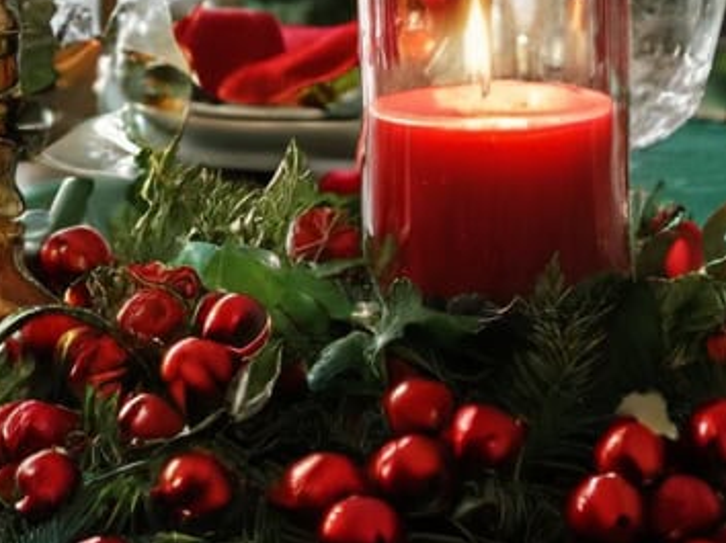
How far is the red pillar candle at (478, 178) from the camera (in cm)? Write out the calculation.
Endpoints: (362, 191), (627, 191)
True size: about 9.7 cm
Size in the image = 627 - 362 = 265 px
Focal length: about 2430 px
Distance = focal length * true size / size in the image = 2430 * 9.7 / 265 = 88.9 cm
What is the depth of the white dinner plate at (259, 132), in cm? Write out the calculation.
Endpoints: (181, 137), (361, 130)
True size: about 10.7 cm
Size in the image = sqrt((361 - 181)^2 + (137 - 130)^2) = 180 px
Distance = focal length * true size / size in the image = 2430 * 10.7 / 180 = 144.4 cm
